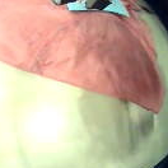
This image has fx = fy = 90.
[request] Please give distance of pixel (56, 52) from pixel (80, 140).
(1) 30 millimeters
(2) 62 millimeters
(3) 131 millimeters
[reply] (3)
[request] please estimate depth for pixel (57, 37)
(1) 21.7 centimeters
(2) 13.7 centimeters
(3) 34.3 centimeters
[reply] (2)
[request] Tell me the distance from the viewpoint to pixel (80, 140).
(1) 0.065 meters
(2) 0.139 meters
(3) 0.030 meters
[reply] (2)
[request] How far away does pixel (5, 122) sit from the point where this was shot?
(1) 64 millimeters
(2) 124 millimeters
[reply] (2)
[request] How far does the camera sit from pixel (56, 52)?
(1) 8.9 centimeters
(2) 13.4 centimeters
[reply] (2)
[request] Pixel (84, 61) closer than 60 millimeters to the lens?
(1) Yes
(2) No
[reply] (2)
